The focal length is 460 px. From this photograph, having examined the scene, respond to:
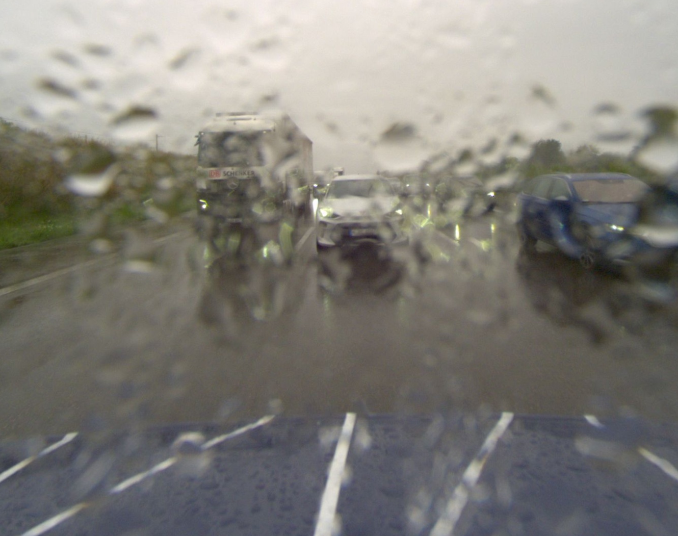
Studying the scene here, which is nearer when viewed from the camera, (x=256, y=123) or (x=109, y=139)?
(x=256, y=123)

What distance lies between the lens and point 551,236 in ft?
26.2

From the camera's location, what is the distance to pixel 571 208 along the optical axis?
24.6 ft

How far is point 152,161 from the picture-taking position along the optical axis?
119 ft

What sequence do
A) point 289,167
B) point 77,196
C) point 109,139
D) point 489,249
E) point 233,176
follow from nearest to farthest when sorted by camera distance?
point 489,249 → point 233,176 → point 289,167 → point 77,196 → point 109,139

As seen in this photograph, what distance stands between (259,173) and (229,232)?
2.00m

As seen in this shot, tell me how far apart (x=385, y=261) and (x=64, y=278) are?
5846 millimetres

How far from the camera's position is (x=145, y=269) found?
9.13 meters

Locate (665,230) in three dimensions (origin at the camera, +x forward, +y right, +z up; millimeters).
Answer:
(6248, 4482, 516)

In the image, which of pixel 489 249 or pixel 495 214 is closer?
pixel 489 249

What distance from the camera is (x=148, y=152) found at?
3713cm

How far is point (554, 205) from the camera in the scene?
7.64m

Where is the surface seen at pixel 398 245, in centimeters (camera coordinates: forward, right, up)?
(926, 120, 49)

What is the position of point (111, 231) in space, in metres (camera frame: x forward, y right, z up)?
(17.22, -8.28, 1.42)

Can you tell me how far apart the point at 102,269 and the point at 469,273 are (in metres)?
6.88

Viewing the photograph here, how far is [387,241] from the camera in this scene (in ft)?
29.9

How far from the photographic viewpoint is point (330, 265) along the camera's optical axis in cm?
874

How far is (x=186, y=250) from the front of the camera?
11298 millimetres

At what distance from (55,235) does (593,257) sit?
46.6 ft

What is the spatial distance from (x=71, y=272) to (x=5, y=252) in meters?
4.68

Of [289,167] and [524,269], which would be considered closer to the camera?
[524,269]

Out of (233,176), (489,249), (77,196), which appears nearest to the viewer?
(489,249)

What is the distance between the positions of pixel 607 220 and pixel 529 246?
9.36ft
